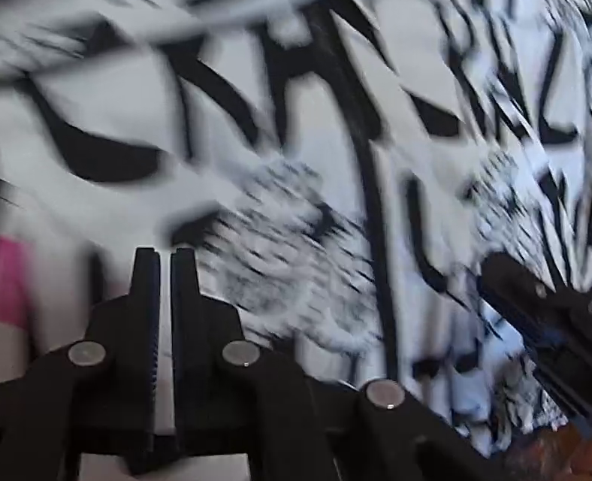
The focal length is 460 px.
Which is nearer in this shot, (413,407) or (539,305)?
(413,407)

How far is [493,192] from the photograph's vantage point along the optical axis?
0.293m

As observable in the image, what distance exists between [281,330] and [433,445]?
0.155 m

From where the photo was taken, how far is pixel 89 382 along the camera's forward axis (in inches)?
2.98

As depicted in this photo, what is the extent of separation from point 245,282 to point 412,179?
113mm

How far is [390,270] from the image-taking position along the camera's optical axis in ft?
0.831

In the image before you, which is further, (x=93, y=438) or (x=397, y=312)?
(x=397, y=312)

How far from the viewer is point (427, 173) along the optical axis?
0.264 metres

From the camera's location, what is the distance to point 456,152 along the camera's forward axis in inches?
10.84

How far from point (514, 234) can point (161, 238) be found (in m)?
0.242

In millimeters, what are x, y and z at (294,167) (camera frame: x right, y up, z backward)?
(0, 35, -226)

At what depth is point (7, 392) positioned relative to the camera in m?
0.070

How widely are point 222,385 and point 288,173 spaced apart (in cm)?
15.3

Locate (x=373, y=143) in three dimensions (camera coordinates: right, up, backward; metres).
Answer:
(0.043, 0.051, -0.246)

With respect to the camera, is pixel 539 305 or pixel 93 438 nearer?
pixel 93 438

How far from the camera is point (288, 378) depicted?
0.083 meters

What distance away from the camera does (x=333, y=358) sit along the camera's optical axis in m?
0.239

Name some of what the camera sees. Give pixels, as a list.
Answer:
- large white garment (106, 8)
